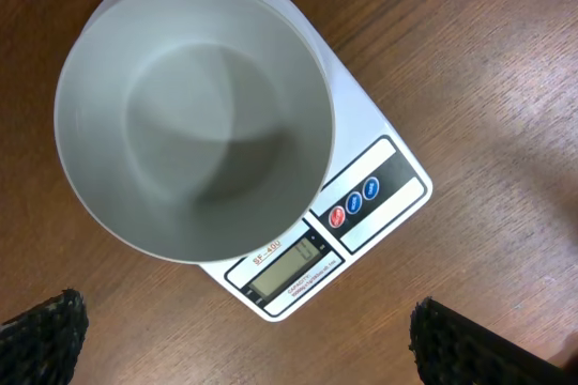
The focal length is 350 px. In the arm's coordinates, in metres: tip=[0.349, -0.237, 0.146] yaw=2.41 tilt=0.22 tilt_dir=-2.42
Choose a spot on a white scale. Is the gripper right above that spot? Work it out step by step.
White scale: at (377, 188)
Spot straight below the gripper: (249, 218)
Error right in the picture ~ 0.085 m
Error up in the picture ~ 0.006 m
Picture right, in the arm's axes = (cos(yaw), sin(yaw)) = (cos(2.41), sin(2.41)) = (-0.744, 0.668)
Picture up, in the arm's axes = (-sin(yaw), cos(yaw)) = (-0.668, -0.744)
Move = error right * picture right + error up * picture up = 0.085 * (-0.744, 0.668) + 0.006 * (-0.668, -0.744) = (-0.067, 0.052) m
New position = tip + move = (0.349, -0.237) + (-0.067, 0.052) = (0.282, -0.185) m
Length of the move = sqrt((-0.067)**2 + 0.052**2) = 0.085 m
Lined up (within 0.02 m)? 0.085 >= 0.02, so no
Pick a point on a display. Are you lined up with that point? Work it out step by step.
Display: at (303, 252)
Spot straight below the gripper: (249, 218)
Error right in the picture ~ 0.038 m
Error up in the picture ~ -0.040 m
Picture right, in the arm's axes = (cos(yaw), sin(yaw)) = (cos(2.41), sin(2.41)) = (-0.744, 0.668)
Picture up, in the arm's axes = (-sin(yaw), cos(yaw)) = (-0.668, -0.744)
Move = error right * picture right + error up * picture up = 0.038 * (-0.744, 0.668) + (-0.040) * (-0.668, -0.744) = (-0.002, 0.055) m
New position = tip + move = (0.349, -0.237) + (-0.002, 0.055) = (0.347, -0.182) m
Length of the move = sqrt((-0.002)**2 + 0.055**2) = 0.055 m
Lined up (within 0.02 m)? 0.055 >= 0.02, so no
